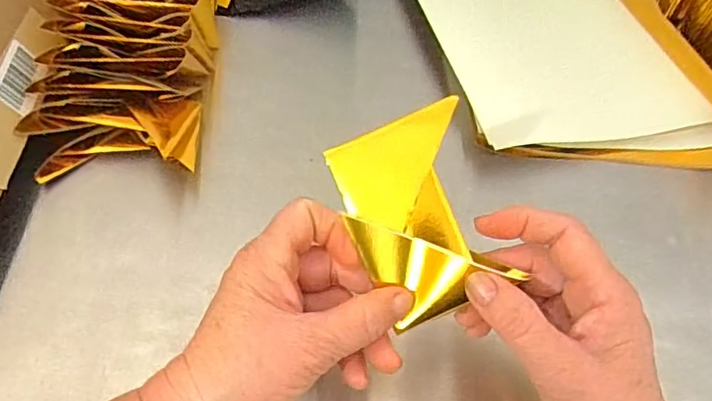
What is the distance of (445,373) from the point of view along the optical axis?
394 millimetres

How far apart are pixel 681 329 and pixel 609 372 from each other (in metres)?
0.16

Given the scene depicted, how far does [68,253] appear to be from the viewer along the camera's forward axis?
0.35 m

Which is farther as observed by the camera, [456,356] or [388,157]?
[456,356]

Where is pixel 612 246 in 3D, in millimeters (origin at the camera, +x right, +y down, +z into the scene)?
(186, 33, 401)

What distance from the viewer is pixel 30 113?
365 mm

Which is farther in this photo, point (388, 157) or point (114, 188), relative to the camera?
point (114, 188)

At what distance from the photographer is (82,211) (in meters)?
0.37

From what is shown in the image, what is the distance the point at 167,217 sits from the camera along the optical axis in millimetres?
374

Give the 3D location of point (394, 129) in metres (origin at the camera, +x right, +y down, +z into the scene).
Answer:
(0.020, -0.038, 0.291)

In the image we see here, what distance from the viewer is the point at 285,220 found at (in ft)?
0.90

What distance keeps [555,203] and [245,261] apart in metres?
0.26

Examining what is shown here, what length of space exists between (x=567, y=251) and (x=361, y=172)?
0.11 metres

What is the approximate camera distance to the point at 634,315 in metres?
0.25

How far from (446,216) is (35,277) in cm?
25.2

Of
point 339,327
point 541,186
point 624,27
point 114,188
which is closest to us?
point 339,327

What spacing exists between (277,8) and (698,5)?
15.57 inches

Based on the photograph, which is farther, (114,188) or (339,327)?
(114,188)

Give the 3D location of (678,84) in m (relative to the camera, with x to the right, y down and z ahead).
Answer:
(0.283, -0.102, 0.485)

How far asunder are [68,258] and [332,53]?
26.6cm

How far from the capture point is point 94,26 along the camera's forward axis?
40.0 centimetres

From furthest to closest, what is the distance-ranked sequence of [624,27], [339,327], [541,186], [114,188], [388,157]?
[624,27], [541,186], [114,188], [388,157], [339,327]

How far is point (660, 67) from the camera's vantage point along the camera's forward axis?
1.636ft
